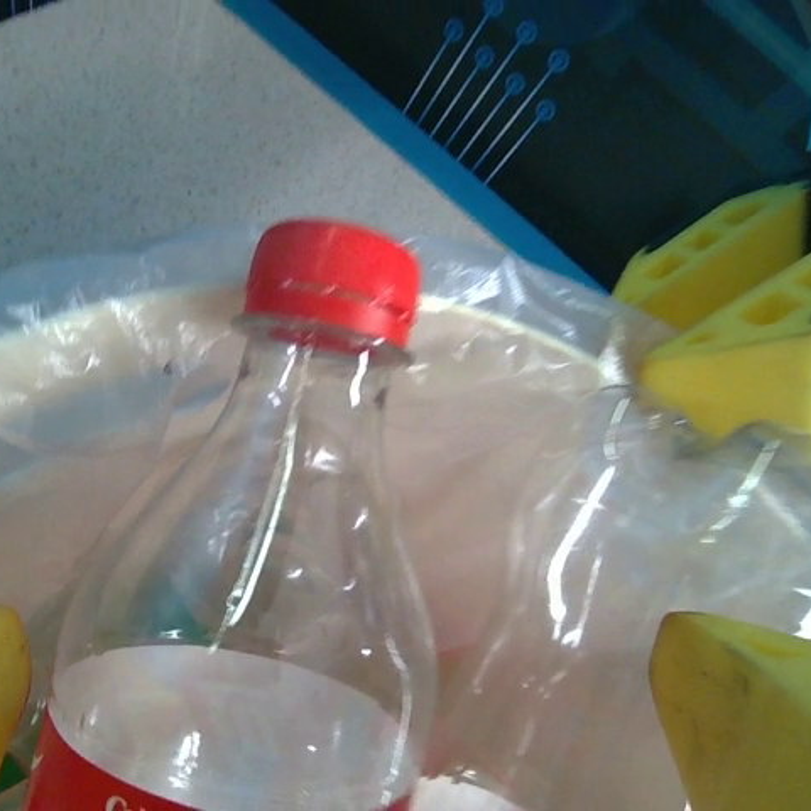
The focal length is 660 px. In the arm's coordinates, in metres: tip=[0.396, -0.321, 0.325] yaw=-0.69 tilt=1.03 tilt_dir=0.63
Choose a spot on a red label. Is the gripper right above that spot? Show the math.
Red label: at (66, 781)
Where the gripper would land: (113, 733)
Offset right in the picture ≈ -0.032 m
Offset up in the picture ≈ -0.018 m
Picture right, in the arm's axes = (cos(yaw), sin(yaw)) = (cos(-0.69), sin(-0.69)) = (0.771, -0.637)
Picture up, in the arm's axes = (-sin(yaw), cos(yaw)) = (0.637, 0.771)
Move = offset right × picture right + offset up × picture up = -0.032 × (0.771, -0.637) + (-0.018) × (0.637, 0.771) = (-0.036, 0.007) m
Target = tip + move = (0.396, -0.321) + (-0.036, 0.007) = (0.360, -0.314) m
Length of the move = √((-0.036)² + 0.007²) = 0.037 m
Lined up (within 0.02 m)? 0.037 ≥ 0.02, so no
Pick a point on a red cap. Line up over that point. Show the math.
Red cap: at (337, 274)
Where the gripper would land: (113, 733)
Offset right in the picture ≈ -0.005 m (measured parallel to the ground, though from here the point appears right of the landing spot)
Offset up in the picture ≈ 0.055 m
Picture right, in the arm's axes = (cos(yaw), sin(yaw)) = (cos(-0.69), sin(-0.69)) = (0.771, -0.637)
Picture up, in the arm's axes = (-sin(yaw), cos(yaw)) = (0.637, 0.771)
Move = offset right × picture right + offset up × picture up = -0.005 × (0.771, -0.637) + 0.055 × (0.637, 0.771) = (0.031, 0.046) m
Target = tip + move = (0.396, -0.321) + (0.031, 0.046) = (0.427, -0.275) m
Length of the move = √(0.031² + 0.046²) = 0.055 m
Lined up before the move (within 0.02 m)? 0.055 ≥ 0.02, so no
